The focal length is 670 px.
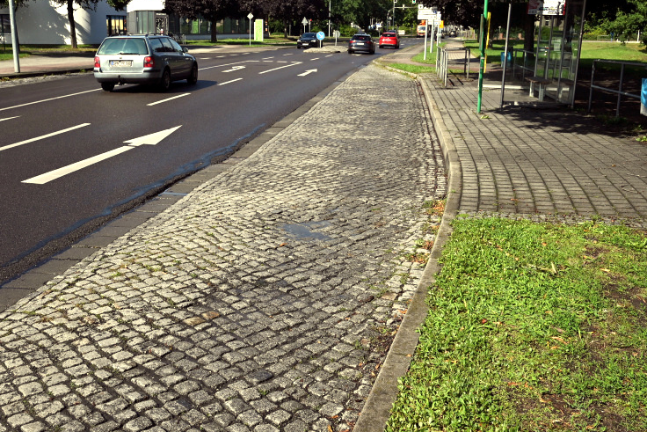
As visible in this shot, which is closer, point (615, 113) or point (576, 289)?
point (576, 289)

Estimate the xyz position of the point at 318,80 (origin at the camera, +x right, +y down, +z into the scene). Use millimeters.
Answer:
(-196, -5145, 25426)

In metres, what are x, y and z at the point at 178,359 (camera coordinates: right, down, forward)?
(-0.85, 0.84, 3.95)

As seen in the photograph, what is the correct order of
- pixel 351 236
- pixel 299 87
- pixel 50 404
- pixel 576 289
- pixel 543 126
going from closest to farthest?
pixel 50 404
pixel 576 289
pixel 351 236
pixel 543 126
pixel 299 87

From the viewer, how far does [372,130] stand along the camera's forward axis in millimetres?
13126

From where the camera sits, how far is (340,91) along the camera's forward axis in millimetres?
21211

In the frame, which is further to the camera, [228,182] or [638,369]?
[228,182]

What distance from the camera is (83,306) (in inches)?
182

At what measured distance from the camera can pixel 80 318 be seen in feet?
14.6

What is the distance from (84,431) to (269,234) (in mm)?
3286

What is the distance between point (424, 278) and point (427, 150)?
6274 mm

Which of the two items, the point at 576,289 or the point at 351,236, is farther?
the point at 351,236

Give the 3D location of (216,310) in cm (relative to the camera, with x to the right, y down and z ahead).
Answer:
(-74, 65, 464)

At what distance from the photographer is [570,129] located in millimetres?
12806

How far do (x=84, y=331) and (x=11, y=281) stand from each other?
128 centimetres

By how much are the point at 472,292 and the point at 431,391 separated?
1.42m

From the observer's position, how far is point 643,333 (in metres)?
4.25

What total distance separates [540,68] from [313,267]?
13.6 meters

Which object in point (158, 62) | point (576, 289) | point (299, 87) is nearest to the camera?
point (576, 289)

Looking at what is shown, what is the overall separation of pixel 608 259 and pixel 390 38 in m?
62.1

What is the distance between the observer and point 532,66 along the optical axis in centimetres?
1842

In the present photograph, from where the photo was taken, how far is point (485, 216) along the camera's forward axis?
6817 mm

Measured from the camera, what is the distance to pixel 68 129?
39.7 feet
